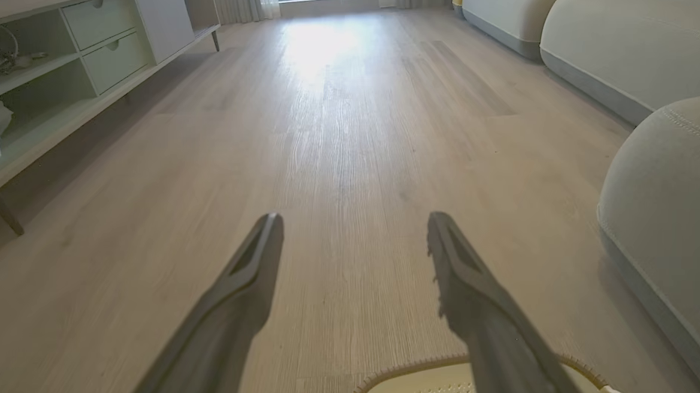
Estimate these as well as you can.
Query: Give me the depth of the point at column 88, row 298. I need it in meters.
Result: 0.79m
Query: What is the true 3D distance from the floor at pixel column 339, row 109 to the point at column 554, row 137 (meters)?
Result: 0.79m
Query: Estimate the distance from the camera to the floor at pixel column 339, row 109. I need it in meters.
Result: 1.47m
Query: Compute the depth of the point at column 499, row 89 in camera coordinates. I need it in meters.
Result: 1.48m
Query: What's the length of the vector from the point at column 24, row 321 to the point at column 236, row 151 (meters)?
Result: 0.71m
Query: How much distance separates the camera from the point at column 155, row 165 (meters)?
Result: 1.22m
